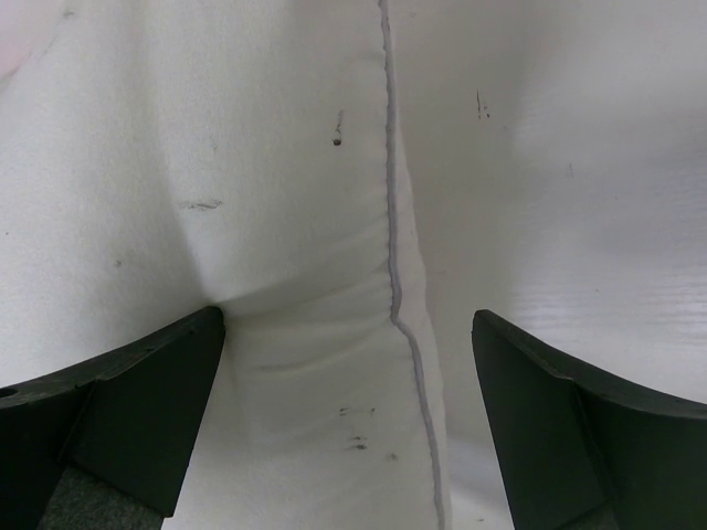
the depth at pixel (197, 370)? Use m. Maybe 0.126 meters.
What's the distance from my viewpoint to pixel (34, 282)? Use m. It's roughly 0.139 meters from the lens.
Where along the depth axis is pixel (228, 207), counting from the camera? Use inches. Its depth is about 5.5 inches.
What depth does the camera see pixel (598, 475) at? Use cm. About 6.9 centimeters from the camera.
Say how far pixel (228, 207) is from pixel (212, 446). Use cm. My estimate is 8.3 centimeters.
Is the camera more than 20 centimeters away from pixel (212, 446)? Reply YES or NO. NO
